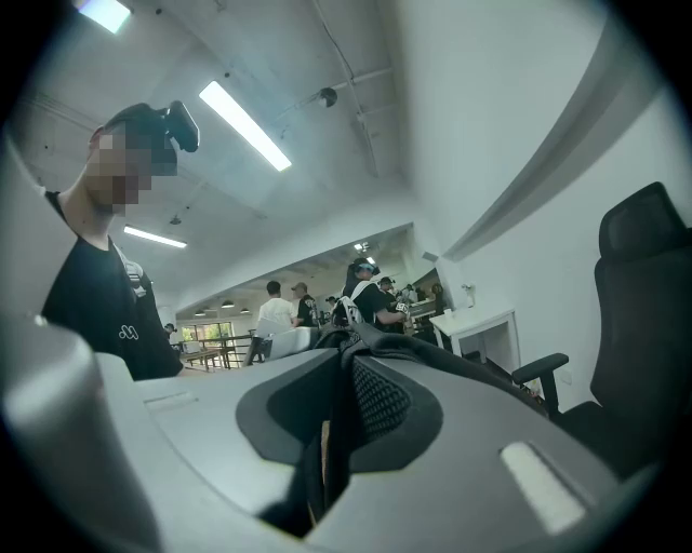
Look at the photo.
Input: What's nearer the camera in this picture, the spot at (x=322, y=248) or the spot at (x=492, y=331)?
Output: The spot at (x=492, y=331)
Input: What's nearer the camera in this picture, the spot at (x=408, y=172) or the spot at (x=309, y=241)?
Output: The spot at (x=408, y=172)
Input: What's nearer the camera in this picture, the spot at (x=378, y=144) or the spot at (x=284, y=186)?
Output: The spot at (x=378, y=144)
